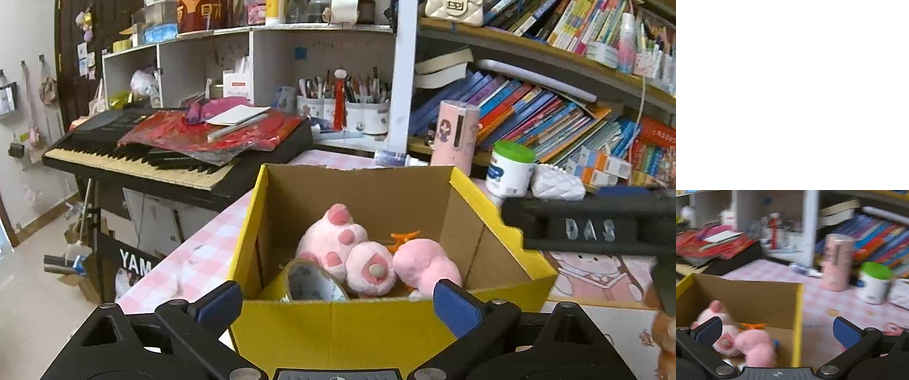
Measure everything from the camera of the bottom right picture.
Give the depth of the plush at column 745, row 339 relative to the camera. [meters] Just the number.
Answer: 0.270
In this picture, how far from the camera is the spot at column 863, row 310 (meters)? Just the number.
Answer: 0.473
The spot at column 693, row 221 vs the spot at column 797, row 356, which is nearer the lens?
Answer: spot at column 797, row 356
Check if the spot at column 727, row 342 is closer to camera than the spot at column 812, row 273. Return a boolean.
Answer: True
